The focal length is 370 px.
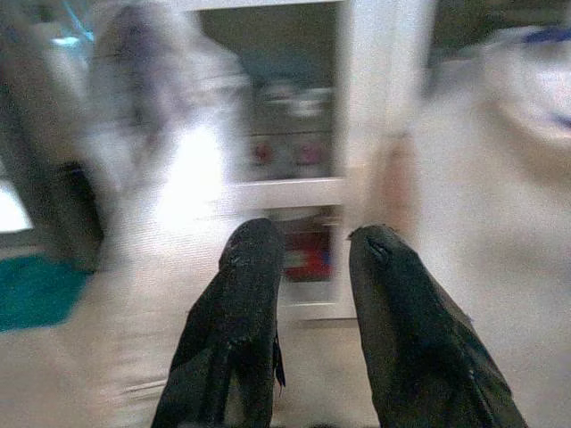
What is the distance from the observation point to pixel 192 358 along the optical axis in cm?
6.1

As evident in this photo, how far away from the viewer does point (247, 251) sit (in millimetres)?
81

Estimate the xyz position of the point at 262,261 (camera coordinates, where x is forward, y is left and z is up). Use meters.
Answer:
(0.079, 0.005, -0.009)

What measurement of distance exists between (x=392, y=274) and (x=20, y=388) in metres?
1.065

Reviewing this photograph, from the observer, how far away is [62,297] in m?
0.921

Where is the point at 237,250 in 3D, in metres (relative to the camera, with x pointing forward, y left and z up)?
(0.083, 0.011, -0.007)

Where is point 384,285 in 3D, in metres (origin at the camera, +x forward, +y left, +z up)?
(0.072, -0.019, -0.013)

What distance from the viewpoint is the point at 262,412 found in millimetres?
71

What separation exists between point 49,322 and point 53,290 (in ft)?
0.310

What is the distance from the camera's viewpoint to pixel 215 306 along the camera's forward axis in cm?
6.7

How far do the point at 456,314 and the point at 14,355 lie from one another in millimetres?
1131

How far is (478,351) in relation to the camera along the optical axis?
6.2 centimetres

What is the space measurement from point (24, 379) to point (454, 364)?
1082 mm

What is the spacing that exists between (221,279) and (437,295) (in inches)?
1.67

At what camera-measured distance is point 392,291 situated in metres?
0.070

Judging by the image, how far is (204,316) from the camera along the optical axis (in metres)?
0.067

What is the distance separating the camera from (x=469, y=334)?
0.064 meters
